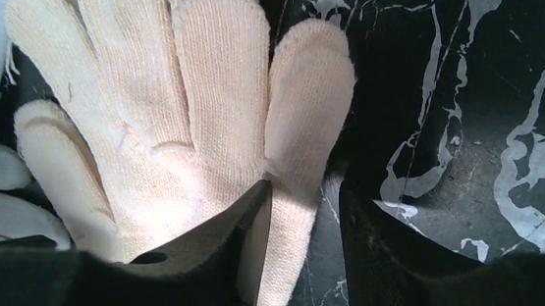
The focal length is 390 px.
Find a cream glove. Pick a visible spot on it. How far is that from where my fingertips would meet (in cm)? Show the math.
Where the fingertips would meet: at (305, 188), depth ≈ 14.9 cm
Cream glove: at (181, 119), depth ≈ 14.0 cm
Forward = object depth - fingertip depth = 14.0 - 14.9 = -0.9 cm
Right of the fingertips ≈ -4.5 cm
Down from the fingertips ≈ -2.6 cm
Distance = sqrt(forward^2 + right^2 + down^2) = sqrt((-0.9)^2 + (-4.5)^2 + (-2.6)^2) = 5.3 cm
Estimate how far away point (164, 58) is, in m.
0.131
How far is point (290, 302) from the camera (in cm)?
18.7
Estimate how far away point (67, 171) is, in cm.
17.2
